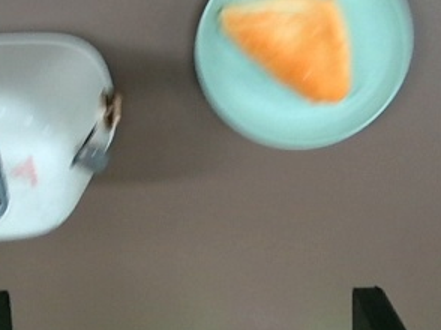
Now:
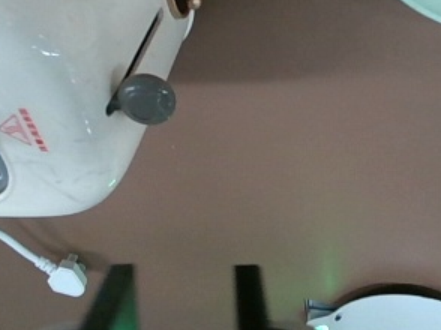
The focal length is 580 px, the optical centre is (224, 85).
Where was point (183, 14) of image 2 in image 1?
[108, 128]
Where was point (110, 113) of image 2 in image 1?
[72, 167]
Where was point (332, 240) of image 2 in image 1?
[202, 310]
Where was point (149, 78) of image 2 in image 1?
[95, 147]
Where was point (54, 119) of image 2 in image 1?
[44, 164]
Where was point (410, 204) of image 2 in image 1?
[254, 274]
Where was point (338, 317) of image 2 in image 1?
out of view
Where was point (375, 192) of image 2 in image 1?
[230, 265]
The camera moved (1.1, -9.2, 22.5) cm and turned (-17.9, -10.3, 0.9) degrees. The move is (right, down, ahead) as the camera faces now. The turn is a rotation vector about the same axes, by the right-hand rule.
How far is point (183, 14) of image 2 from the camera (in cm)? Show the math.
Match in image 1: (108, 128)
Lens distortion: small
Without the rotation = (108, 128) rotated by (17.9, 10.3, -0.9) degrees = (212, -54)
Parallax in y = -54 - 14 = -68 px
Pixels from centre = -54 - 85 = -139 px
Depth = (focal length · move down - pixels from centre · move ahead) / parallax = (580 · (-9.2) - (-139) · 22.5) / (-68) = (-5336 - (-3127.5)) / (-68) = -2208.5 / (-68) = 32.5 cm
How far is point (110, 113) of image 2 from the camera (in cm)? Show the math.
Match in image 1: (72, 167)
Lens distortion: small
Without the rotation = (72, 167) rotated by (17.9, 10.3, -0.9) degrees = (180, -14)
Parallax in y = -14 - 113 = -127 px
Pixels from centre = -14 - 85 = -99 px
Depth = (focal length · move down - pixels from centre · move ahead) / parallax = (580 · (-9.2) - (-99) · 22.5) / (-127) = (-5336 - (-2227.5)) / (-127) = -3108.5 / (-127) = 24.5 cm
